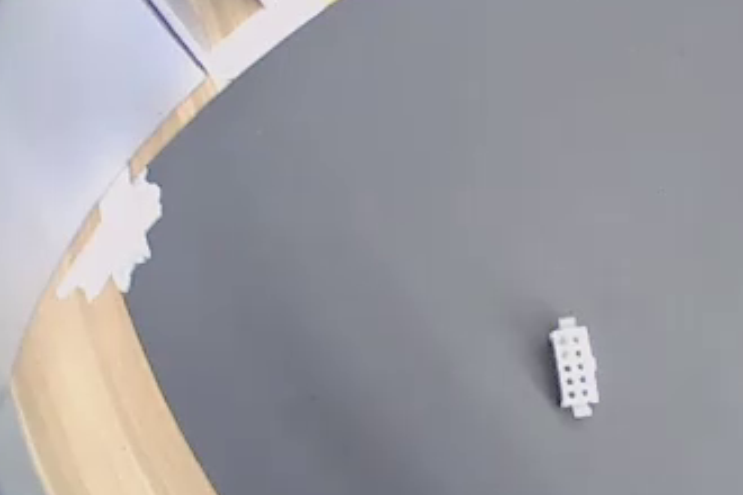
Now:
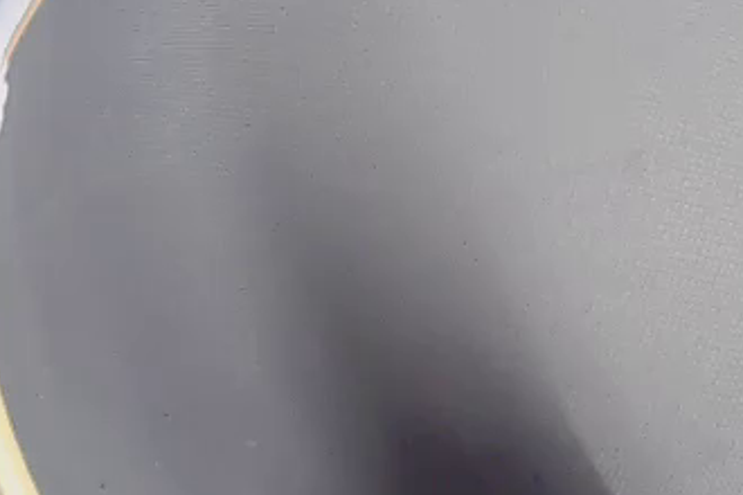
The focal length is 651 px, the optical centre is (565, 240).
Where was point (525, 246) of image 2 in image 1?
[531, 229]
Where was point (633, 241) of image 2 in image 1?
[568, 221]
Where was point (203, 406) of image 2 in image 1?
[397, 320]
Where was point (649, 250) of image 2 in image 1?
[574, 224]
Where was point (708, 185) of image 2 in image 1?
[591, 198]
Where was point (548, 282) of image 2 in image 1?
[540, 240]
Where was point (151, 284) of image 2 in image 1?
[363, 273]
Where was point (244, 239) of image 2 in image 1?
[417, 244]
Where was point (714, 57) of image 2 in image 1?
[588, 153]
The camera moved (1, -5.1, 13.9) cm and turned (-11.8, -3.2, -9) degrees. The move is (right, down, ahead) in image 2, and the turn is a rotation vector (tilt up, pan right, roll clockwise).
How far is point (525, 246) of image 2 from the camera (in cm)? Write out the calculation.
Match in image 1: (531, 229)
Lens distortion: small
Without the rotation = (531, 229) rotated by (11.8, 3.2, 9) degrees = (580, 91)
Disparity in y = 91 − 246 = -155 px
Pixels from centre = 91 − 240 = -149 px
Depth = (focal length × move down − pixels from centre × move ahead) / disparity = (651 × (-5.1) − (-149) × 13.9) / (-155) = (-3320.1 − (-2071.1)) / (-155) = -1249 / (-155) = 8.1 cm
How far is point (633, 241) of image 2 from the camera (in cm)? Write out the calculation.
Match in image 1: (568, 221)
Lens distortion: small
Without the rotation = (568, 221) rotated by (11.8, 3.2, 9) degrees = (619, 88)
Disparity in y = 88 − 241 = -153 px
Pixels from centre = 88 − 240 = -152 px
Depth = (focal length × move down − pixels from centre × move ahead) / disparity = (651 × (-5.1) − (-152) × 13.9) / (-153) = (-3320.1 − (-2112.8)) / (-153) = -1207.3 / (-153) = 7.9 cm
